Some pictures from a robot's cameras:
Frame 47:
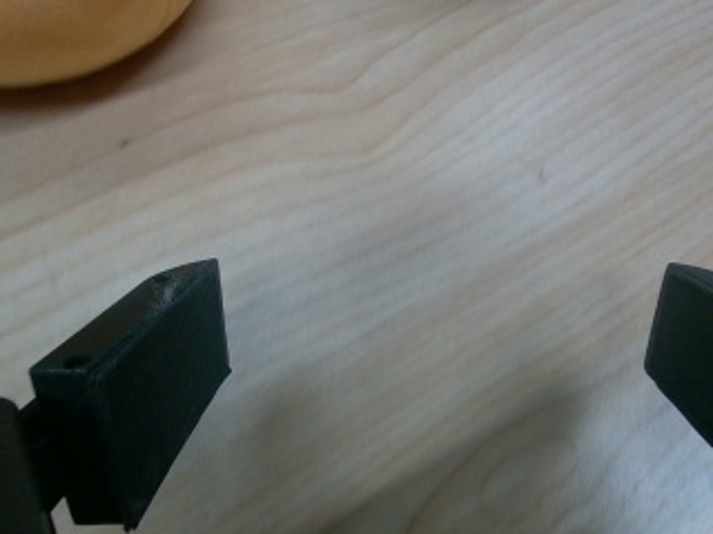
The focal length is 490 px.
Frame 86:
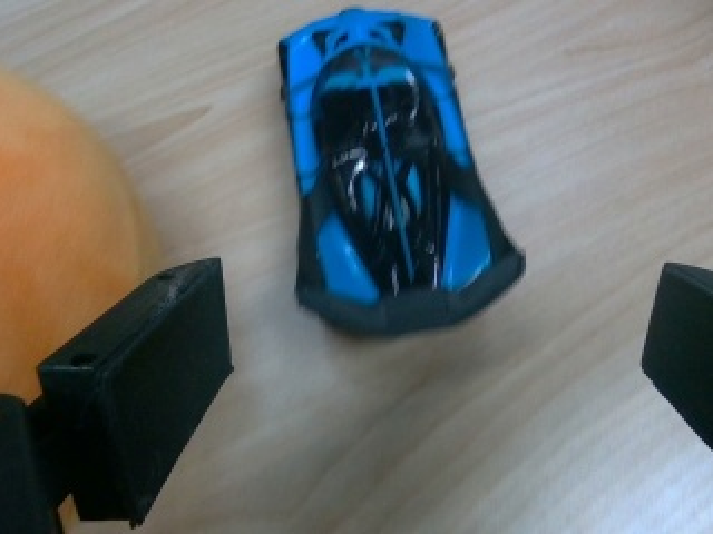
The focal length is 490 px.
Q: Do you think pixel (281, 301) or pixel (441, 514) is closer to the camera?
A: Closer: pixel (441, 514)
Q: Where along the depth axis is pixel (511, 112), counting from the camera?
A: About 20.1cm.
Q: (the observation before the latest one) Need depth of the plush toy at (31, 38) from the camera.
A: The camera is 14.1cm from the plush toy at (31, 38).
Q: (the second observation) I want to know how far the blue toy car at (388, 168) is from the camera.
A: Around 16.1cm.
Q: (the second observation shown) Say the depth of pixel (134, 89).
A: Roughly 22.2cm from the viewpoint.
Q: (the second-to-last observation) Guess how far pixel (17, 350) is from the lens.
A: Maybe 12.7cm.
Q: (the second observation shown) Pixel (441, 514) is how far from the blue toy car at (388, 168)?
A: 11.1cm or so.
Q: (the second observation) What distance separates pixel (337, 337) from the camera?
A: It's 17.0cm away.
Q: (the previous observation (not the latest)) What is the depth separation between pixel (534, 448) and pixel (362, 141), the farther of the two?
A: By about 3.7cm.
